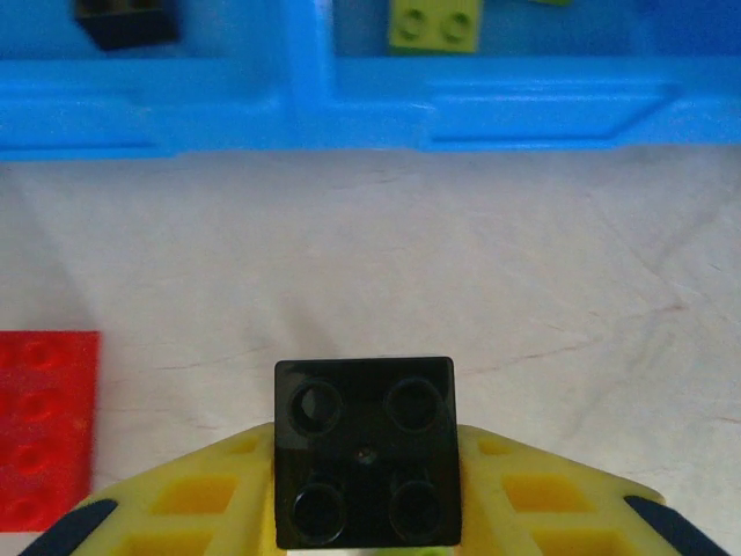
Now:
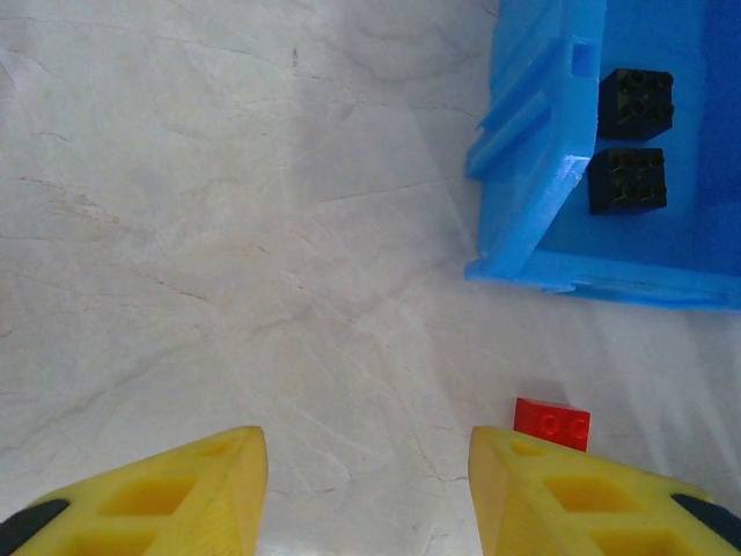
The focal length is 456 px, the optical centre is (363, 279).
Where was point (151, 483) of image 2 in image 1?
on the gripper
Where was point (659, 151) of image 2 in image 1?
out of view
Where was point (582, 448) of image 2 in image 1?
[52, 386]
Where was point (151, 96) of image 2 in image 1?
out of view
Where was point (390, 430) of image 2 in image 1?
out of view
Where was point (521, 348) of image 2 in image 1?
[18, 259]
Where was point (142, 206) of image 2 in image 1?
out of view
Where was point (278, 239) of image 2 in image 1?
out of view
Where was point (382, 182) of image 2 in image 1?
out of view
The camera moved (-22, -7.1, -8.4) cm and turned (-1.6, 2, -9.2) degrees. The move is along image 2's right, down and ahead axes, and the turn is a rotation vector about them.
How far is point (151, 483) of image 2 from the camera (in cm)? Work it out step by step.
Same point in image 1: it moves with the camera, so can't triangulate
Depth by eye ≈ 7.0 cm
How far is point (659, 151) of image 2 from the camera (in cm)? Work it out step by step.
Same point in image 1: out of view, so can't triangulate
Depth by eye ≈ 24.1 cm
